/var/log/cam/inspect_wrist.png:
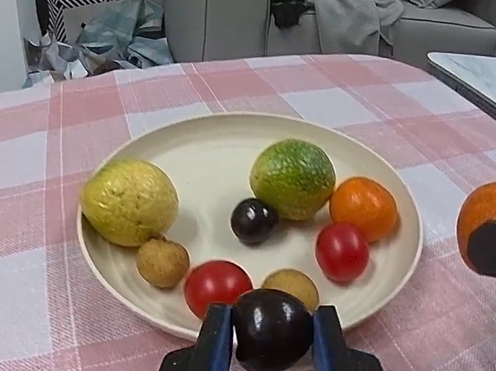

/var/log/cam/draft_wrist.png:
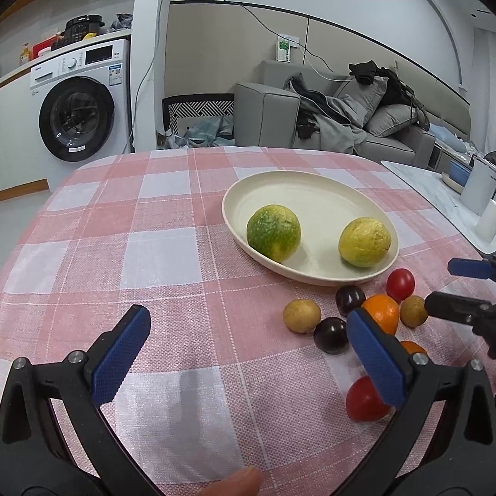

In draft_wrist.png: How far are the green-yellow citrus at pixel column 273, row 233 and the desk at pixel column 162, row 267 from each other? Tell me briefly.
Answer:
Around 3.9 in.
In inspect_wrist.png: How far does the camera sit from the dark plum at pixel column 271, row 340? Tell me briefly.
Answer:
Roughly 4.3 in.
